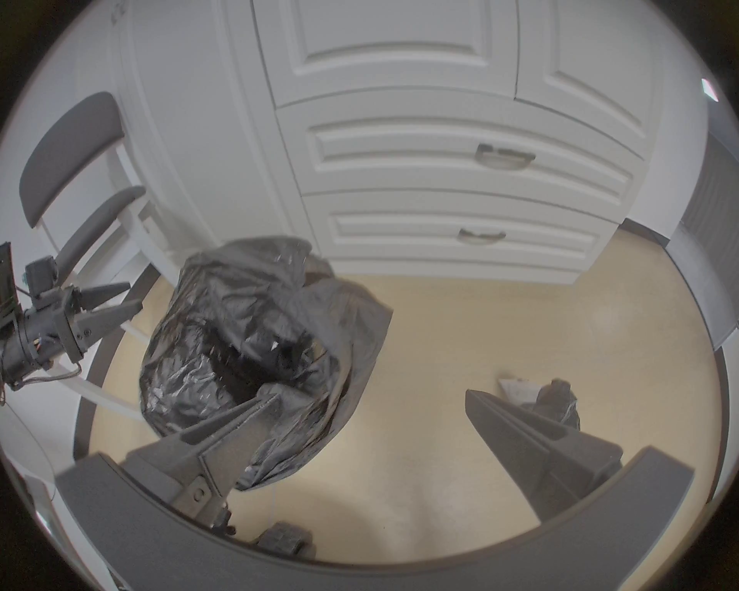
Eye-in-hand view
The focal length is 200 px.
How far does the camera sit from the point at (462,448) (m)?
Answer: 0.298 meters
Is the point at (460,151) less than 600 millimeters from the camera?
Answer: Yes
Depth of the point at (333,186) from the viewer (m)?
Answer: 0.368 meters
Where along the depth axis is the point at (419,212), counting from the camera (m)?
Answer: 0.394 meters
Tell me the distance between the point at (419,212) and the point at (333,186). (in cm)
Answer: 18.5 centimeters
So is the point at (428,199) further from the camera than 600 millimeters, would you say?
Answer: No
